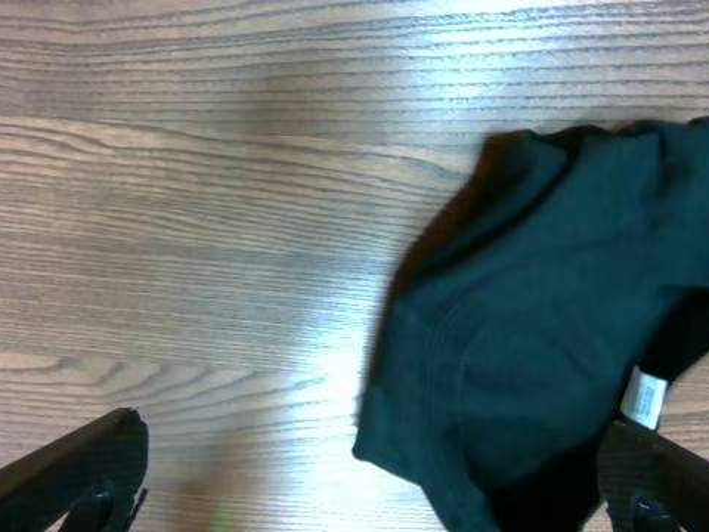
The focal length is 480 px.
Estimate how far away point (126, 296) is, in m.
0.315
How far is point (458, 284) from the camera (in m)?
0.293
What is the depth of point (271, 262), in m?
0.308
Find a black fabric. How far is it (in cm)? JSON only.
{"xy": [587, 281], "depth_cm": 29.1}
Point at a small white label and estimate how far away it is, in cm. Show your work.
Pixel: (643, 404)
Edges: (625, 391), (663, 404)
Size in pixels = √((663 - 625)² + (404 - 391)²) = 40 px
Real size ≈ 2.5 cm
Distance = focal length × real size / size in pixels = 480 × 2.5 / 40 = 30.0 cm
